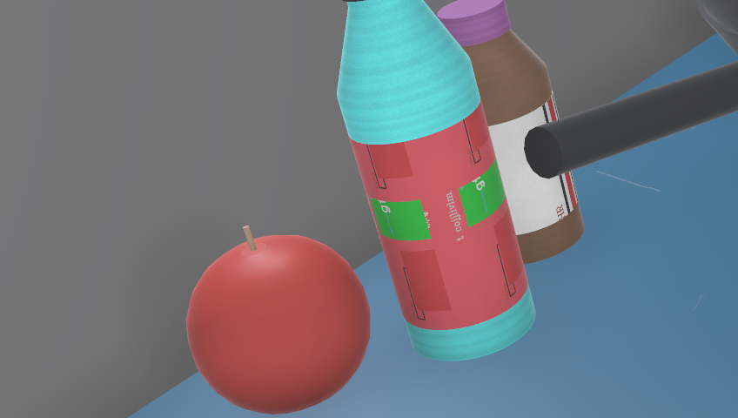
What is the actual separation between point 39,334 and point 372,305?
5.92 inches

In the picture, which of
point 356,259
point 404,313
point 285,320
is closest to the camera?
point 285,320

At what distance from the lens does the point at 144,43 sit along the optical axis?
576 mm

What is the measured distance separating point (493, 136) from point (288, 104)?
0.097 meters

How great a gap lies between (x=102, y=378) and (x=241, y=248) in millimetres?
90

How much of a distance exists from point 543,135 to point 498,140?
4.2cm

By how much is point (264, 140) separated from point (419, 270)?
0.375ft

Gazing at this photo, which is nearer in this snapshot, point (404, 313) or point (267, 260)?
point (267, 260)

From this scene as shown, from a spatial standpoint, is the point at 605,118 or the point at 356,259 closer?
the point at 605,118

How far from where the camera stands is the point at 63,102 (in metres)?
0.555

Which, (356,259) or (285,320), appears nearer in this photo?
(285,320)

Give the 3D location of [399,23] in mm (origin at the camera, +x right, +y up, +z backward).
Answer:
(11, 69, -516)

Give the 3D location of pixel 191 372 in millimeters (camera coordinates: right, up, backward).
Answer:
(-79, -72, -613)

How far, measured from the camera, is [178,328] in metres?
0.606

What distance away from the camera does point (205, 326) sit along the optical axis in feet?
1.749

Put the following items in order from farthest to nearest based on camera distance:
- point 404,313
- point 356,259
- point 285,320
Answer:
point 356,259
point 404,313
point 285,320

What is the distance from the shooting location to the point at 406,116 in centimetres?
51.8

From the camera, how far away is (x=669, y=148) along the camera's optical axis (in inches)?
27.31

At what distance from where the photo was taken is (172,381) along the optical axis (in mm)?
607

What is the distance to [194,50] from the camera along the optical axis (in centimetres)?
59.2

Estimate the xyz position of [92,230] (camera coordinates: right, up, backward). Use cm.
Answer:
(-11.4, -0.9, -57.2)

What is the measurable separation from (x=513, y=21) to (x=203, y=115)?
194 millimetres

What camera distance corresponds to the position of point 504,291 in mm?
554
